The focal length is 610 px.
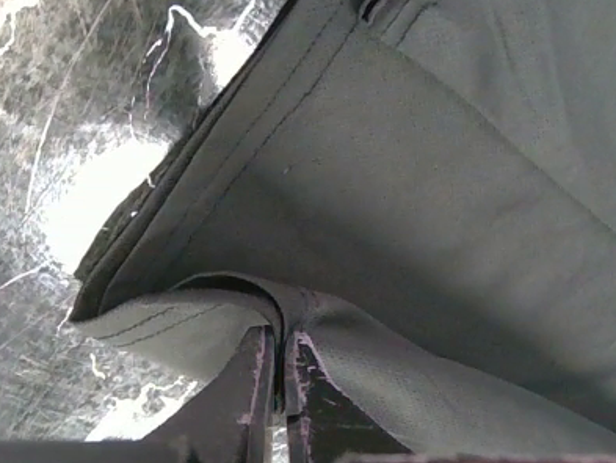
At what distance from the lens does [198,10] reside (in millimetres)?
164

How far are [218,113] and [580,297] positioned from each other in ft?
0.573

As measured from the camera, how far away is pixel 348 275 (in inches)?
8.71

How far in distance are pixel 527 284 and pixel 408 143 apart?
0.291ft

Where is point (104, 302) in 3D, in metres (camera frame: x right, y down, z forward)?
(-0.068, 0.024, 0.201)

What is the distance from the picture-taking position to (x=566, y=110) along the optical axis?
20.8 cm

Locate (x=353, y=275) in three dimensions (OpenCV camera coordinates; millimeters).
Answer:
(16, 16, 222)

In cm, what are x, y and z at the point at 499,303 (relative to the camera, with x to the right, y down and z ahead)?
(7.7, 2.9, 24.9)

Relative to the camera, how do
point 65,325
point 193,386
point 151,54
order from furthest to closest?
point 65,325, point 151,54, point 193,386

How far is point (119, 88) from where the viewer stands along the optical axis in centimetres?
16.9

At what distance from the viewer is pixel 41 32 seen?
0.514 ft

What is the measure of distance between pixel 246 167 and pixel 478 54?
78mm

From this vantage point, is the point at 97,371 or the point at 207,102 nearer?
the point at 207,102

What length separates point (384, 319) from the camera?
0.776ft

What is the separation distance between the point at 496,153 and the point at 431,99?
0.033m

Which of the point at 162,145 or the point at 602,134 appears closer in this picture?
the point at 162,145

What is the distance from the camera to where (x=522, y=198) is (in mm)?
224

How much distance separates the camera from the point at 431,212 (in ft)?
0.710

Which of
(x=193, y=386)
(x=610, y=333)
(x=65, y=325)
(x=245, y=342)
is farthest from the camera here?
(x=610, y=333)

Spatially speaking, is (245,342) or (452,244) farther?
(452,244)

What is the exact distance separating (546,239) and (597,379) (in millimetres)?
102

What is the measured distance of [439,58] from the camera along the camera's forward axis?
18.7 centimetres

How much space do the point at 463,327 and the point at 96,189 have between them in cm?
15.4
